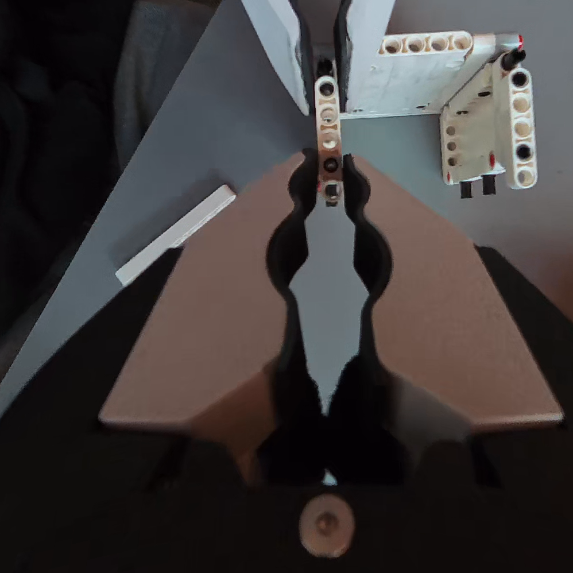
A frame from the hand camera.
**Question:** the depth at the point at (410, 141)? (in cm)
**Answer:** 23.4 cm

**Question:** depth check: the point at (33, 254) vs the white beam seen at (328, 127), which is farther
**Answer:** the point at (33, 254)

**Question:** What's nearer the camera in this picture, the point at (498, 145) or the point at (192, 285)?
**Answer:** the point at (192, 285)

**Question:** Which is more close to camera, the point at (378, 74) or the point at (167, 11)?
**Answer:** the point at (378, 74)

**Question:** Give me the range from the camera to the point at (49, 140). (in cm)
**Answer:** 34.1 cm

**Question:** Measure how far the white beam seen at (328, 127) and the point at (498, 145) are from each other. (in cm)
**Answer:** 6.3 cm

